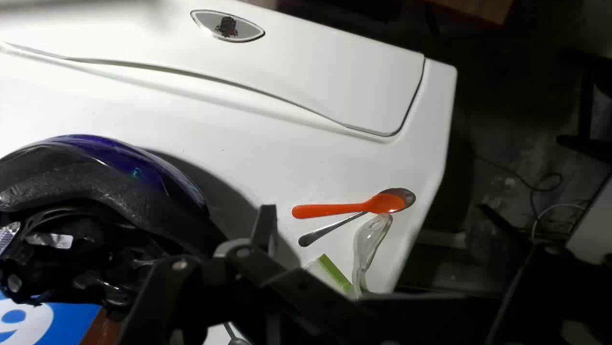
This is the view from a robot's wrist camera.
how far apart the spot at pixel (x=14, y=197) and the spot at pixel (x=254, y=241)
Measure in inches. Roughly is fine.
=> 11 inches
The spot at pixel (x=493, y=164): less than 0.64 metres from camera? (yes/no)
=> no
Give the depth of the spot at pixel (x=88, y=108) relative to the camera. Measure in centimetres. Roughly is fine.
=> 45 centimetres
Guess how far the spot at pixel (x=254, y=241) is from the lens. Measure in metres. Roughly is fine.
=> 0.13 metres
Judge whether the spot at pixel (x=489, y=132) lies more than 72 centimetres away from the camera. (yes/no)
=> yes
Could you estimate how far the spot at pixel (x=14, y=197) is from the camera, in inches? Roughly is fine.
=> 12 inches
